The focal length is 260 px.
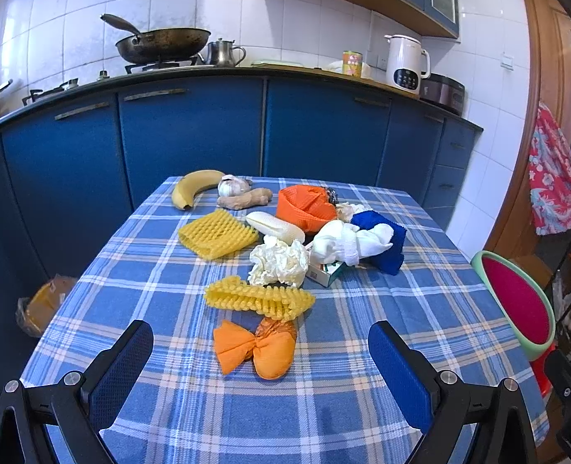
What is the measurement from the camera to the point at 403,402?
70 mm

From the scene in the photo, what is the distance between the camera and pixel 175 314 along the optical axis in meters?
0.218

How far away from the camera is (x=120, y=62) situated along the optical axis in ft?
2.366

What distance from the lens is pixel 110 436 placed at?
0.342 feet

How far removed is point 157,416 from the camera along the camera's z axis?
131 millimetres

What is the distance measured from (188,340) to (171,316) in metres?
0.034

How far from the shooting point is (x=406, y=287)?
0.926 ft

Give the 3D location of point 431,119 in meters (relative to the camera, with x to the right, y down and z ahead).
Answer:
(0.627, -0.481, 0.891)

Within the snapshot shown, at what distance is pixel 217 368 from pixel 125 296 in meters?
0.130

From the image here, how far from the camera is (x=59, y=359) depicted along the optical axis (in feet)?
0.461

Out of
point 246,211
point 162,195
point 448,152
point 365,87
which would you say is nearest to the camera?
point 246,211

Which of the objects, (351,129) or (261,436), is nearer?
(261,436)

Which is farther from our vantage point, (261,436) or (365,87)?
(365,87)

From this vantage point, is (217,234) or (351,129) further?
(351,129)

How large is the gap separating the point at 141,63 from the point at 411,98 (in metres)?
0.941

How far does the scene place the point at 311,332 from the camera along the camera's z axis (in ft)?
0.719

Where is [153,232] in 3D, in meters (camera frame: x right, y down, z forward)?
(-0.186, -0.001, 0.329)

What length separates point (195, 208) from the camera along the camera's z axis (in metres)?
0.400

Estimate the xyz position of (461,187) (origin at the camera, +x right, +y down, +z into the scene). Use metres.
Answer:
(1.055, -0.279, 1.255)

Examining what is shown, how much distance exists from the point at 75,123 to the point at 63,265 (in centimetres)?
44.7

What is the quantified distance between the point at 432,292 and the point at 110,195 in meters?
0.733

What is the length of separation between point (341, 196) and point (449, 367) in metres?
0.364

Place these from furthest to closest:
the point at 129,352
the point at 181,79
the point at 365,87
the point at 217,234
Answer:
the point at 365,87 → the point at 181,79 → the point at 217,234 → the point at 129,352
